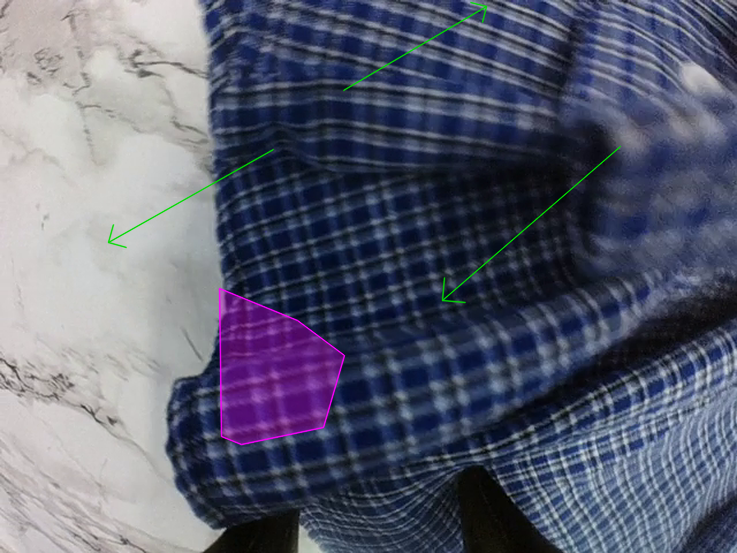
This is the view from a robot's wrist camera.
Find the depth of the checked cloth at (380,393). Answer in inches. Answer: 2.6
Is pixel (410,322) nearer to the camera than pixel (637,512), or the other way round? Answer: pixel (410,322)
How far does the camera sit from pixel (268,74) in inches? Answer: 2.8
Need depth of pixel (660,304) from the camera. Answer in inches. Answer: 3.1
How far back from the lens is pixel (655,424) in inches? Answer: 3.5
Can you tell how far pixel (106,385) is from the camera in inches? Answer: 3.7
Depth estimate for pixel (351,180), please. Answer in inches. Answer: 3.1
